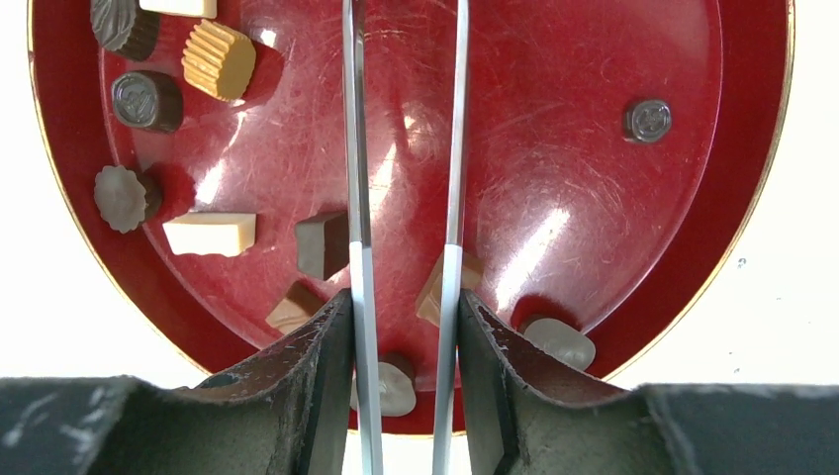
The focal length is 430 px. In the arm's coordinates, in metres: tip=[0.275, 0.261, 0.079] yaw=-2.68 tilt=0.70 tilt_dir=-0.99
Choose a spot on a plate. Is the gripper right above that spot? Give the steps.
Plate: at (606, 217)
Where the gripper would land: (422, 260)
Offset right in the image ≈ 0.084 m
Offset up in the image ≈ 0.023 m
Image right, in the arm's axes = (cos(yaw), sin(yaw)) = (cos(-2.68), sin(-2.68)) = (-0.895, -0.445)
Image up, in the arm's axes = (-sin(yaw), cos(yaw)) = (0.445, -0.895)
Move = offset right × image right + offset up × image up = 0.084 × (-0.895, -0.445) + 0.023 × (0.445, -0.895) = (-0.065, -0.058) m
New position = tip + move = (0.275, 0.261) + (-0.065, -0.058) = (0.210, 0.203) m
Distance to move = √((-0.065)² + (-0.058)²) = 0.087 m
Lined up (within 0.02 m)? 0.087 ≥ 0.02, so no
